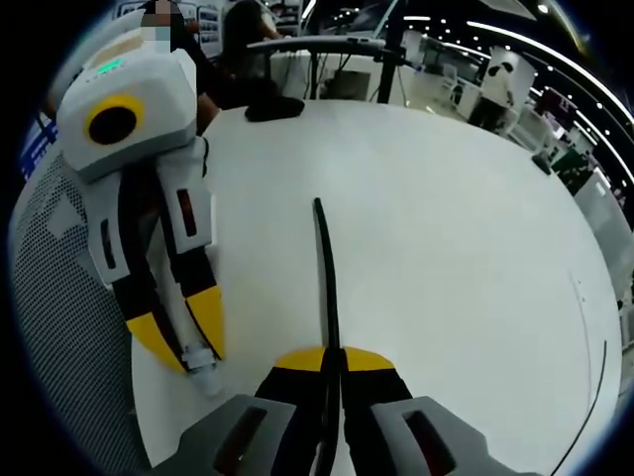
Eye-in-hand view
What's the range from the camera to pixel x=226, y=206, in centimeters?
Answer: 18.0 centimeters, roughly.
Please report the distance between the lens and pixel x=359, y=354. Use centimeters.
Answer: 9.2 centimeters from the camera.
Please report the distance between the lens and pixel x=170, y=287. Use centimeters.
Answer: Looks like 13.3 centimeters.
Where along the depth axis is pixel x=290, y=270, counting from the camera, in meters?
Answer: I'd estimate 0.149 meters.
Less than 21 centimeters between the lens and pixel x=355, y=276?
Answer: yes
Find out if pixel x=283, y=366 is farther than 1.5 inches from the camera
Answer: yes
